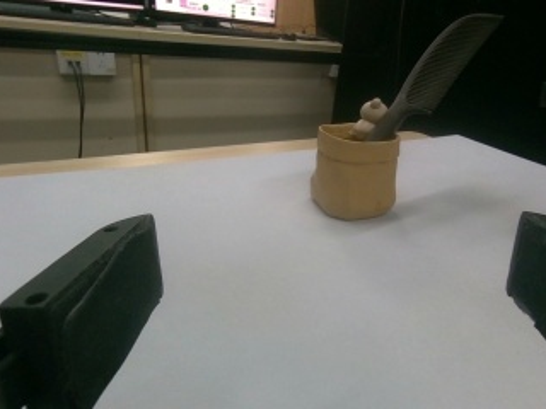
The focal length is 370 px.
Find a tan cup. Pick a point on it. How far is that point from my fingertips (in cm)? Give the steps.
Where the fingertips would meet: at (328, 229), depth ~ 11.4 cm
Tan cup: at (355, 172), depth ~ 32.7 cm
Ahead = object depth - fingertip depth = 32.7 - 11.4 = 21.3 cm
Right of the fingertips ~ 4.2 cm
Down from the fingertips ~ -3.6 cm
Straight-line distance = sqrt(ahead**2 + right**2 + down**2) = sqrt(21.3**2 + 4.2**2 + (-3.6)**2) = 22.0 cm
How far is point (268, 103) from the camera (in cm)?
167.0
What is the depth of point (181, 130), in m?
1.527
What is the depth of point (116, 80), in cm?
130.9
